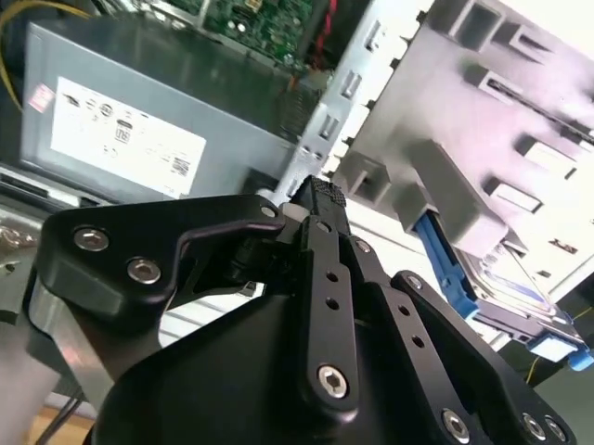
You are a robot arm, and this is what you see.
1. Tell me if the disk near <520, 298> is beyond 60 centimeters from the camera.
No.
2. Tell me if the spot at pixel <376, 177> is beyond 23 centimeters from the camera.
Yes.
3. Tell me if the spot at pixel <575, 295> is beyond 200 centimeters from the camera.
No.
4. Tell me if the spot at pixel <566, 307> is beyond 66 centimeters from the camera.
Yes.
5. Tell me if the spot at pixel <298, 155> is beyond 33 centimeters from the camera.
No.
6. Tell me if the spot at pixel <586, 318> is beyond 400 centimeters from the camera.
No.
